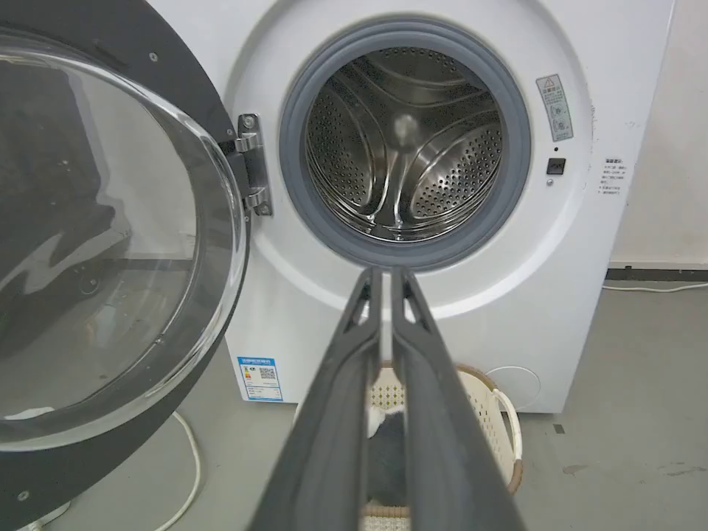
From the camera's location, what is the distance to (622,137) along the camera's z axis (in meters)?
0.398

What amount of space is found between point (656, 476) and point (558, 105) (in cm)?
61.6

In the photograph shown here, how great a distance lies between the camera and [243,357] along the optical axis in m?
0.665

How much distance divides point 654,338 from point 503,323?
0.581 meters

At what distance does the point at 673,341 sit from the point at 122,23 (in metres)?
1.157

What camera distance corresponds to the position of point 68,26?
0.282 meters

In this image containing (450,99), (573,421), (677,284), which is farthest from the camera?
(677,284)

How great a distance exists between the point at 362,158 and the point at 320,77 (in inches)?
15.24

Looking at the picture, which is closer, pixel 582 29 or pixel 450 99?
pixel 582 29

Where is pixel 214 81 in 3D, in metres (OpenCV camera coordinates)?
(-0.170, -0.226, 0.454)

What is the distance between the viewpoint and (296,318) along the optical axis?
60.6 centimetres

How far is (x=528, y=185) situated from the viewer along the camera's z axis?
0.465m

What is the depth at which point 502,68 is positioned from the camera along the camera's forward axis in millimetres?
404

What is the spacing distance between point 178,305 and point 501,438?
0.445 m

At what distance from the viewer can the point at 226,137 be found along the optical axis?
0.447 metres

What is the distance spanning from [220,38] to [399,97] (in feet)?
1.415

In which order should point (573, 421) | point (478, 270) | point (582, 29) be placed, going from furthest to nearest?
1. point (573, 421)
2. point (478, 270)
3. point (582, 29)

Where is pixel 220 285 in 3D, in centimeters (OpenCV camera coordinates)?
(-13.5, 2.0, 38.5)

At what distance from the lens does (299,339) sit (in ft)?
2.055

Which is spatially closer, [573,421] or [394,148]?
[573,421]

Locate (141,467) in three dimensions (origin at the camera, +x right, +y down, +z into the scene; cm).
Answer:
(-36.0, 34.4, 65.1)

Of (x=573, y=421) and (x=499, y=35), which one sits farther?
(x=573, y=421)

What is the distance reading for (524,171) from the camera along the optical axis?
45.4 cm
